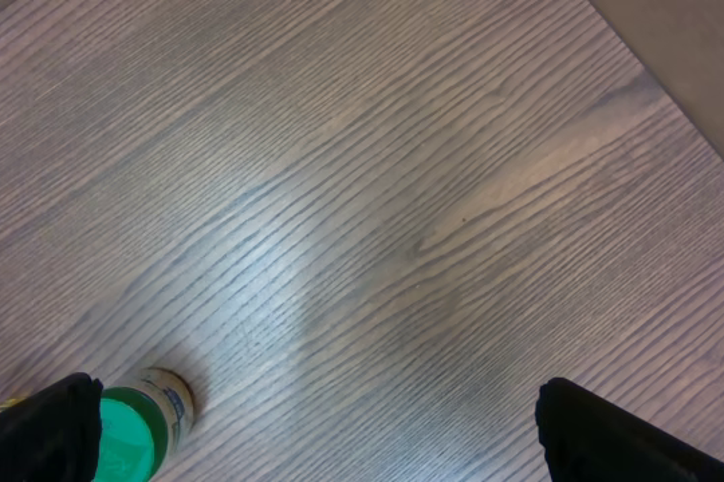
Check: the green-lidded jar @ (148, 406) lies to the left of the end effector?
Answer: yes
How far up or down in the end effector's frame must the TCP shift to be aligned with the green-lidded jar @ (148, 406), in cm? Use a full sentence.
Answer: The up/down offset of the green-lidded jar @ (148, 406) from the tool axis, in the tool frame, is 13.9 cm down.
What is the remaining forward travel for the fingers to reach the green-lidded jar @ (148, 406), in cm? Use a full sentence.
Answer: Along the tool axis, the green-lidded jar @ (148, 406) sits beyond the tool tip by 13.3 cm.
